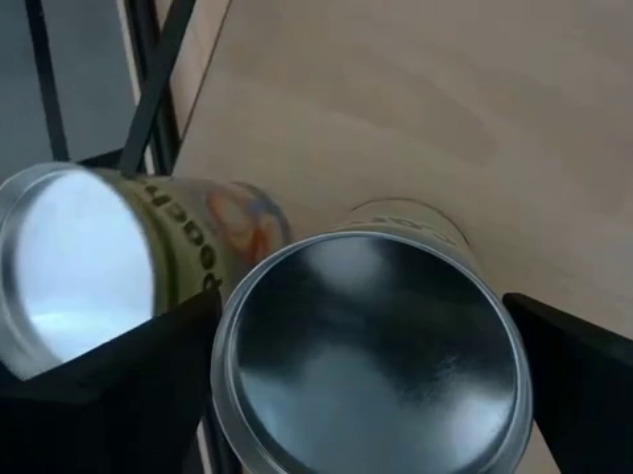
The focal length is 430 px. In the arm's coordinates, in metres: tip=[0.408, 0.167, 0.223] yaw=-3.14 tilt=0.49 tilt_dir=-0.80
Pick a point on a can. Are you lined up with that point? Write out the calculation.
Can: at (368, 349)
Spot straight below the gripper: (372, 315)
Offset right in the picture: about 0.004 m
Offset up in the picture: about -0.005 m
Picture right, in the arm's axes = (cos(yaw), sin(yaw)) = (cos(-3.14), sin(-3.14)) = (-1.000, -0.002)
Picture up, in the arm's axes = (-sin(yaw), cos(yaw)) = (0.002, -1.000)
Move = offset right * picture right + offset up * picture up = 0.004 * (-1.000, -0.002) + (-0.005) * (0.002, -1.000) = (-0.004, 0.005) m
New position = tip + move = (0.408, 0.167) + (-0.004, 0.005) = (0.404, 0.172) m
Distance to move = sqrt((-0.004)^2 + 0.005^2) = 0.006 m
Lined up (within 0.02 m)? 0.006 < 0.02, so yes
